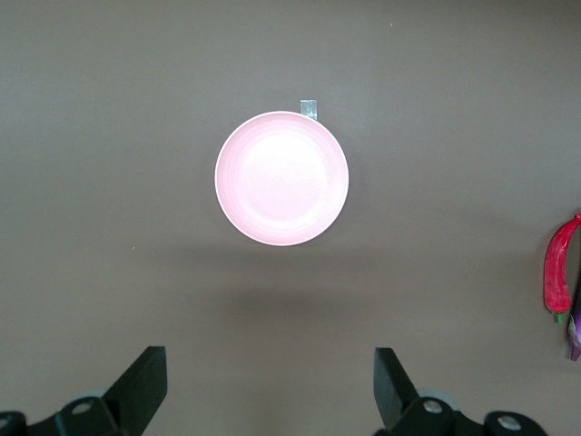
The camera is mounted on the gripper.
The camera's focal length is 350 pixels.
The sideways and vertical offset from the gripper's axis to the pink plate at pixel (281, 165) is 0.008m left and 0.115m up.
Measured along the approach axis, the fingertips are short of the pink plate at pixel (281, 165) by 0.385m.
